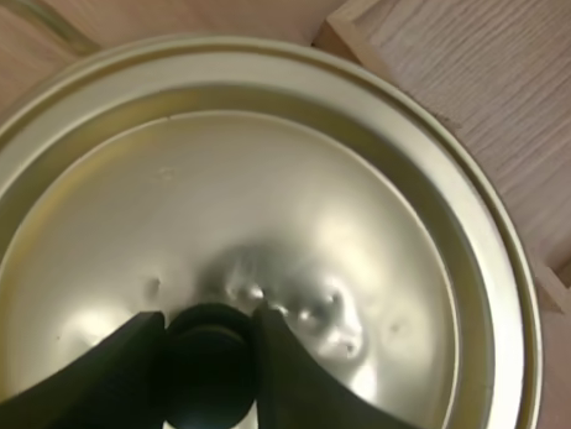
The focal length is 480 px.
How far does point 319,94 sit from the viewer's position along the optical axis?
0.463 feet

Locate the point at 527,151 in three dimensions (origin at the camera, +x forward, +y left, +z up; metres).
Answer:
(0.225, -0.111, 0.029)

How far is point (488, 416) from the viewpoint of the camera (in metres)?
0.140

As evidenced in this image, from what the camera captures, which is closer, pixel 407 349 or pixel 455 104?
pixel 407 349

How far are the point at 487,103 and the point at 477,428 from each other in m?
0.144

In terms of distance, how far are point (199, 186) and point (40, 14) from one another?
0.413ft

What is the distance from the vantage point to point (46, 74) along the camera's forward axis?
202 millimetres

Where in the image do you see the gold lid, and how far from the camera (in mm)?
(235, 191), 143 mm

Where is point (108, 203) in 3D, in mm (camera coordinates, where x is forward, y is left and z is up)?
(140, 52, 3)

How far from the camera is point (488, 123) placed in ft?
0.729

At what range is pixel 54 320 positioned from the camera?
13.8cm

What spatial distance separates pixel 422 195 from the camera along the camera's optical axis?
14.6cm

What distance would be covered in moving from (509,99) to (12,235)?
0.691 feet

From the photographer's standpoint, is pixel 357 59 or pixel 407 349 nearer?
pixel 407 349

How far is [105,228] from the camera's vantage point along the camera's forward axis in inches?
5.52

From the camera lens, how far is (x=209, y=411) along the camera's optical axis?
0.114 meters

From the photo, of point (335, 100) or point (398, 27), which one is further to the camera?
point (398, 27)

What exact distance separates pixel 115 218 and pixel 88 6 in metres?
0.118
